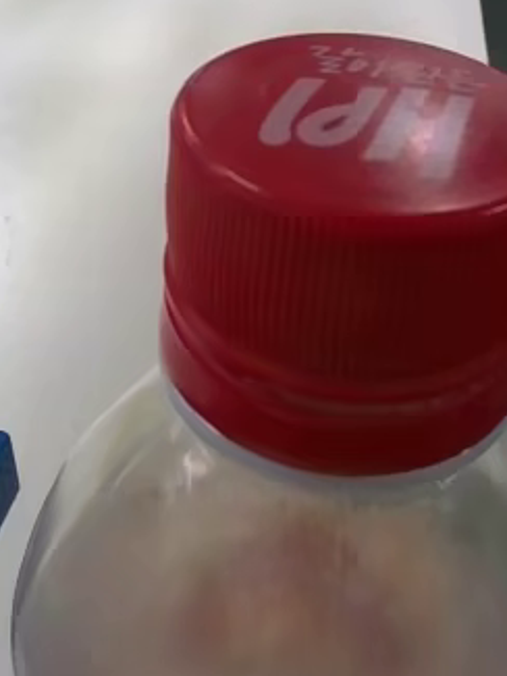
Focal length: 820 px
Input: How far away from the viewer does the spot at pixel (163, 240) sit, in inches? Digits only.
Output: 15.7
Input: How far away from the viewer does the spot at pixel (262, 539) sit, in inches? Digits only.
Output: 2.8
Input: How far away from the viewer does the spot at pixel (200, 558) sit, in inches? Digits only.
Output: 3.0
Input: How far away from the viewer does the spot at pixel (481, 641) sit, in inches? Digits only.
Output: 3.1
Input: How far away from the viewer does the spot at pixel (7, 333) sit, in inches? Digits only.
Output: 13.7
